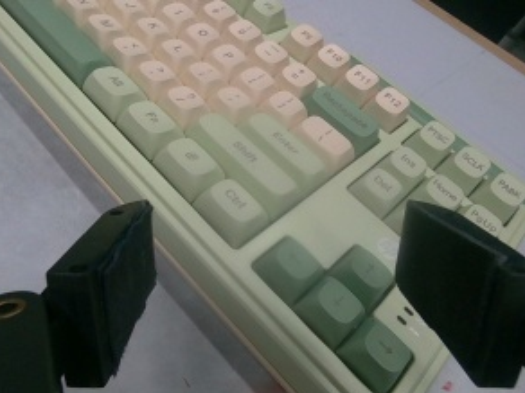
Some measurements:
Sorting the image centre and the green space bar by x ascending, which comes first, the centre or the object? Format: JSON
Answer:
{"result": "the object"}
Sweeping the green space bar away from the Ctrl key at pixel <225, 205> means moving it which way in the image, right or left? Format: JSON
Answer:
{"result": "left"}
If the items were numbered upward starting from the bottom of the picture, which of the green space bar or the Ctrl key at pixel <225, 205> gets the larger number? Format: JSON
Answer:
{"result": "the green space bar"}
